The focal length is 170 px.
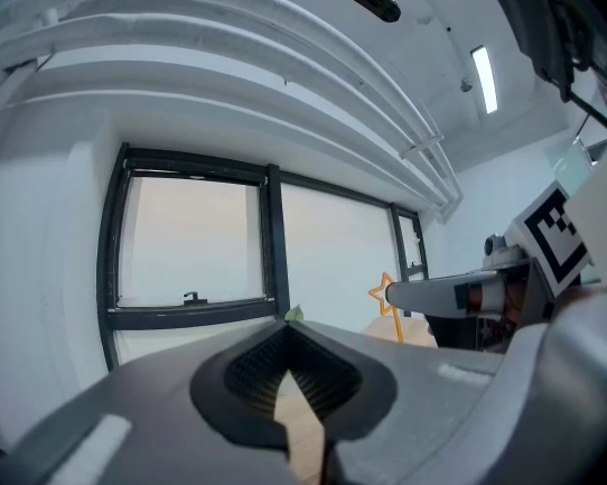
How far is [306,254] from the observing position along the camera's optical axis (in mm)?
1134

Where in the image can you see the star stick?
[385, 292]

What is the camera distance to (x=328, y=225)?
131.4cm

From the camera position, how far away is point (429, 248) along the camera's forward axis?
7.802ft

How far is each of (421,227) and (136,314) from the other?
3317mm

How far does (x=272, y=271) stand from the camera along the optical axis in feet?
3.014

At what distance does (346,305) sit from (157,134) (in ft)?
5.352

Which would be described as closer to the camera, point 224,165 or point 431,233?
point 224,165

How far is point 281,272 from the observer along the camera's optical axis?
36.46 inches

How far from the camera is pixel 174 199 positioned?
71.3 centimetres

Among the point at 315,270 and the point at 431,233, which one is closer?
the point at 315,270

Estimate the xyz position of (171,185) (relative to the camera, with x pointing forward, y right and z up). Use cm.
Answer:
(71.1, -69.1, 30.3)

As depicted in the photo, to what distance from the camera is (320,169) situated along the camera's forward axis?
1157mm

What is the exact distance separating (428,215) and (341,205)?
74.93 inches

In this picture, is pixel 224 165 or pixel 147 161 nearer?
pixel 147 161

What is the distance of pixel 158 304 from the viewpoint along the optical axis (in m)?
0.601

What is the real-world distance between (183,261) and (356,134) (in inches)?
54.91

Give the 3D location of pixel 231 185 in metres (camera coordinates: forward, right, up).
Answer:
(0.917, -0.426, 0.342)
